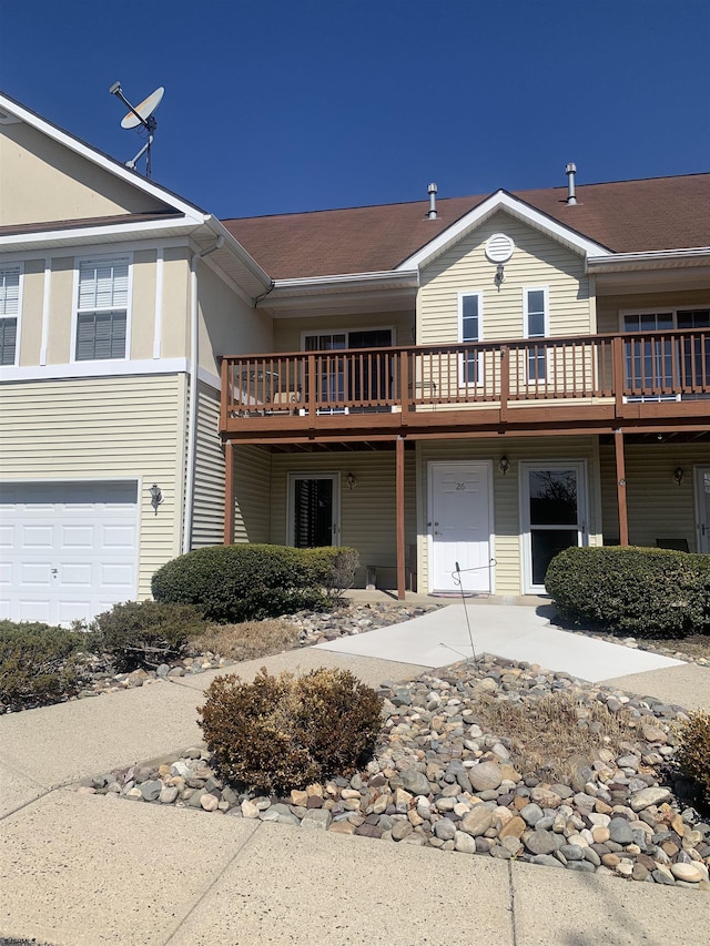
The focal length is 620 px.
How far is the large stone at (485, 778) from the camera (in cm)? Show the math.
Edges: (468, 776), (502, 776)
True size ≈ 19.2 cm
Size in pixels = 502 - 468 = 34 px
Depth = focal length * true size / size in pixels = 620 * 19.2 / 34 = 350.1 cm
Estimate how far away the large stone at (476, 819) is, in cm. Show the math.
Edges: (489, 808), (468, 834)
True size ≈ 16.5 cm
Size in pixels = sqrt((489 - 468)^2 + (834 - 808)^2) = 33 px
Depth = focal length * true size / size in pixels = 620 * 16.5 / 33 = 310.0 cm
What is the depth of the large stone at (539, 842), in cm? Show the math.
Edges: (524, 844), (558, 844)
True size ≈ 15.9 cm
Size in pixels = 558 - 524 = 34 px
Depth = focal length * true size / size in pixels = 620 * 15.9 / 34 = 289.9 cm
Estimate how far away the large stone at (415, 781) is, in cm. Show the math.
Edges: (401, 782), (429, 782)
True size ≈ 15.7 cm
Size in pixels = 429 - 401 = 28 px
Depth = focal length * true size / size in pixels = 620 * 15.7 / 28 = 347.6 cm
